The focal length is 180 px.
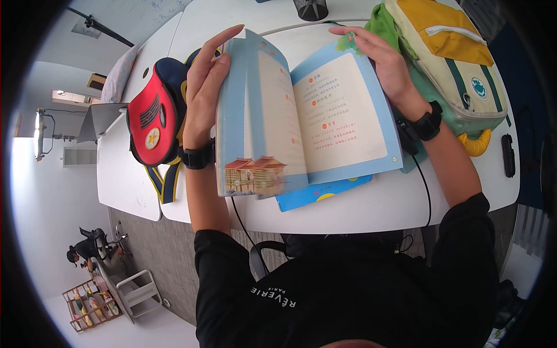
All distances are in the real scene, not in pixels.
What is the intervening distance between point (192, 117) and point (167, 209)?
44.9cm

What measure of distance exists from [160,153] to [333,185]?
1.359 feet

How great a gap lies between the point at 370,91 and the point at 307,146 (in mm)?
134

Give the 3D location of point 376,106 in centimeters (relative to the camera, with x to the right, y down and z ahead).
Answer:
(12.1, -8.8, 20.0)

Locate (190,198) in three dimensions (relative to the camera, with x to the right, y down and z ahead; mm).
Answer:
(-171, 45, 290)

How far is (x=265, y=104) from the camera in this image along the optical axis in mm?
179

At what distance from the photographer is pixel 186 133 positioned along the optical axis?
0.703ft

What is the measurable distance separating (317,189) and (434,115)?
227 mm

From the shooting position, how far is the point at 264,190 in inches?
6.54

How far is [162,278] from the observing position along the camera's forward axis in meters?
1.76

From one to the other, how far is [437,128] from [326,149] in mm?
172

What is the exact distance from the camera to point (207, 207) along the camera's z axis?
0.964 feet

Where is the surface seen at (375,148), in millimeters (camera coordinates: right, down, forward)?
(123, -34, 218)

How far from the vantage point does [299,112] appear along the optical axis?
285mm

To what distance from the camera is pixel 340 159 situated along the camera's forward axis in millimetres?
253

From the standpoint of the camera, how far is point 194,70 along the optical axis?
6.38 inches

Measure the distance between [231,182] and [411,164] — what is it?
302 mm

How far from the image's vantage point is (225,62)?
175 mm
